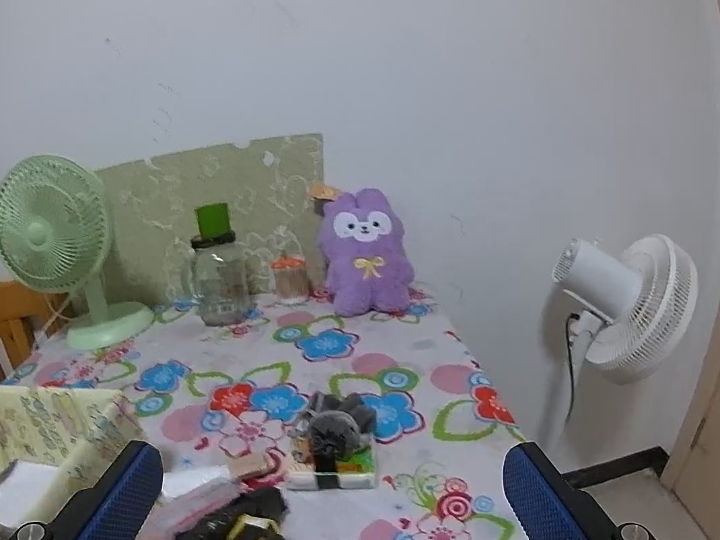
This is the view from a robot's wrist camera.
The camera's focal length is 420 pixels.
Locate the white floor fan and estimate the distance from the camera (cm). (626, 304), 58.2 cm
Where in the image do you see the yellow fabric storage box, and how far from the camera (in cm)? (67, 412), 29.3 cm
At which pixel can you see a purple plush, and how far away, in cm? (367, 254), 61.8 cm
